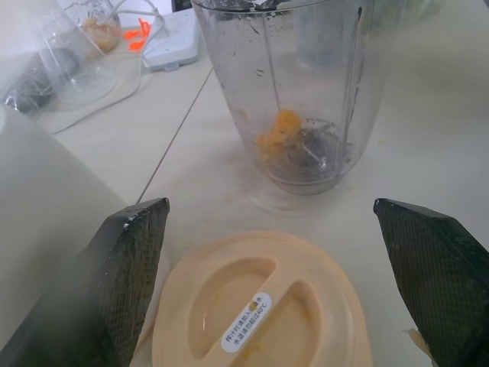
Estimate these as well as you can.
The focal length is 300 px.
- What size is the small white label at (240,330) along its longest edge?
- 3.8 cm
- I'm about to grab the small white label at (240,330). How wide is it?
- 1.1 cm
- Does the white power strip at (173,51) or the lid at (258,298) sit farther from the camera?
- The white power strip
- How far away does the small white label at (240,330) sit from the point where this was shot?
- 16.8 cm
